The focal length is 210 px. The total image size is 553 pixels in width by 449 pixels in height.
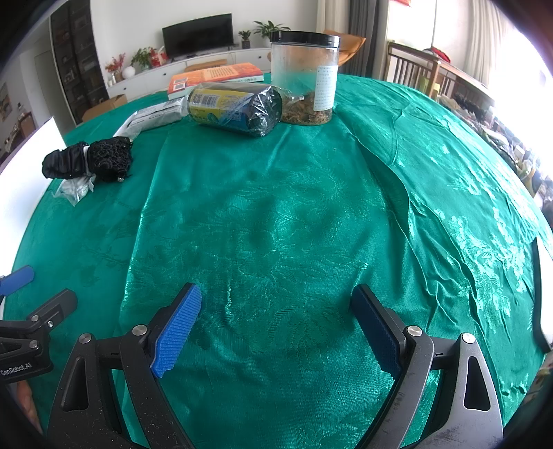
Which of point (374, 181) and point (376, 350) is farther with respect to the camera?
point (374, 181)

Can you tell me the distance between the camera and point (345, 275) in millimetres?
122

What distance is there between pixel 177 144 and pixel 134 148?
72 millimetres

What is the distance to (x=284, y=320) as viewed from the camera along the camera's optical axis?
0.107m

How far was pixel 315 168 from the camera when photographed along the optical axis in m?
0.184

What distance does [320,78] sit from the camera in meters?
0.191

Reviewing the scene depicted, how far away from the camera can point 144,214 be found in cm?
15.5

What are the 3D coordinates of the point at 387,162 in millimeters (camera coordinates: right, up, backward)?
(119, 68, -191)

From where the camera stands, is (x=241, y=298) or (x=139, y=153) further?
(x=139, y=153)

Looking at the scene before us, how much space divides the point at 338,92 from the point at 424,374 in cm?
43.6

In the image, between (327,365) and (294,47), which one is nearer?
(327,365)

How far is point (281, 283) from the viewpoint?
121 millimetres

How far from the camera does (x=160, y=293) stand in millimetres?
116

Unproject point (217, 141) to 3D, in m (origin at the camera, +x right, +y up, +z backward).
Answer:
(-0.062, 0.097, -0.218)

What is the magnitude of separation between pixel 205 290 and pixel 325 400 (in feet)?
0.300

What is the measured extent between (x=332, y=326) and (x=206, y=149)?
0.664 feet

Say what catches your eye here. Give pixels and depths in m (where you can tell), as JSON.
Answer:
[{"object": "yellow label", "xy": [235, 108], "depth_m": 0.188}, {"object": "black lid", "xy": [305, 39]}]

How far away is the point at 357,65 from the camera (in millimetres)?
1794
